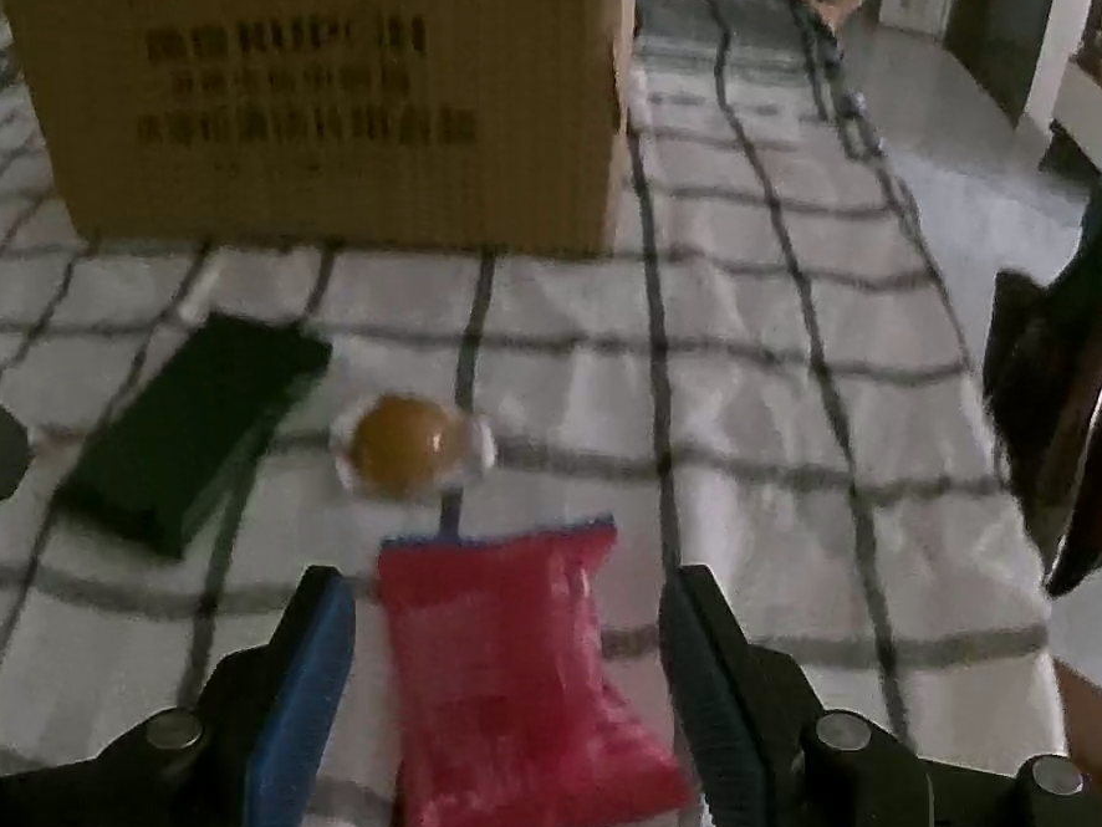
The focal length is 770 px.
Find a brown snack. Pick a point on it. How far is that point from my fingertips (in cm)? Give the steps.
Where the fingertips would meet: pixel (514, 588), depth ≈ 12.9 cm
Brown snack: pixel (408, 443), depth ≈ 19.9 cm
Forward = object depth − fingertip depth = 19.9 − 12.9 = 7.0 cm
Right of the fingertips ≈ -2.7 cm
Down from the fingertips ≈ -1.9 cm
Total distance = √(forward² + right² + down²) = √(7.0² + (-2.7)² + (-1.9)²) = 7.7 cm
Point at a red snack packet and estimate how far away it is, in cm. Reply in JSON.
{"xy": [519, 740], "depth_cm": 13.4}
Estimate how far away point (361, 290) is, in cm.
26.2
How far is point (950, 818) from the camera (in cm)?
6.3
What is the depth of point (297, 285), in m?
0.27
